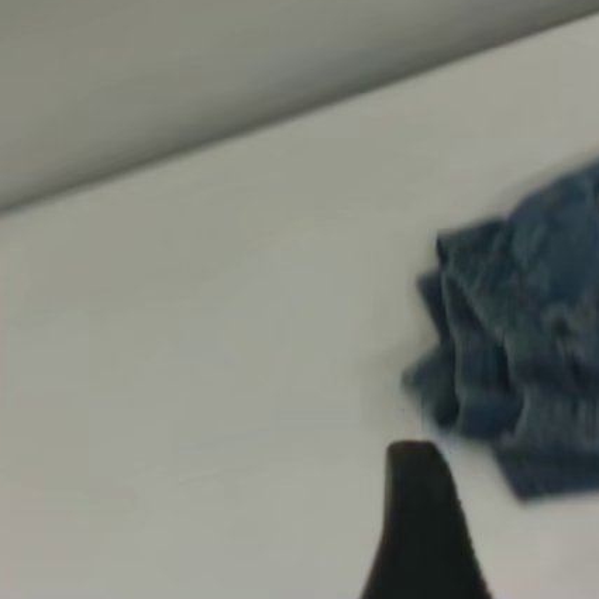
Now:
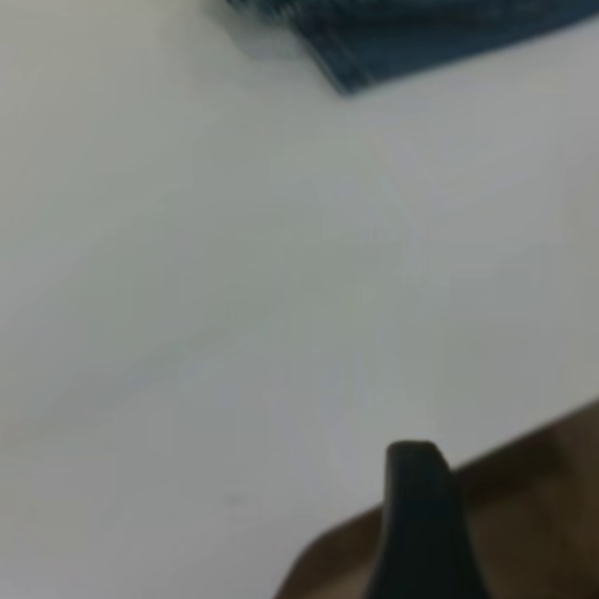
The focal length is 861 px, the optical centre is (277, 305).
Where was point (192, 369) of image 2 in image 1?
out of view
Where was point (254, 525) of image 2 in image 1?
out of view
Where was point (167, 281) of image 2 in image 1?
out of view
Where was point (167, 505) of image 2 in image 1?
out of view
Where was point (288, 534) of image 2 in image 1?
out of view
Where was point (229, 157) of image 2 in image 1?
hidden
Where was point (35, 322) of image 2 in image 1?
out of view
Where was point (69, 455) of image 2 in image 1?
out of view
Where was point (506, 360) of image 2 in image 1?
out of view
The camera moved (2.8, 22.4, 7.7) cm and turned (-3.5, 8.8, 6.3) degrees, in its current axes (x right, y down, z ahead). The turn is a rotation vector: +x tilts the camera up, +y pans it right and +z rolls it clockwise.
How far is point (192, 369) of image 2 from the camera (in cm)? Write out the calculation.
Match in image 1: out of view, so can't triangulate
Estimated depth ~ 45.0 cm
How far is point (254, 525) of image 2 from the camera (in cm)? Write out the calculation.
Match in image 1: out of view, so can't triangulate
Estimated depth ~ 42.2 cm
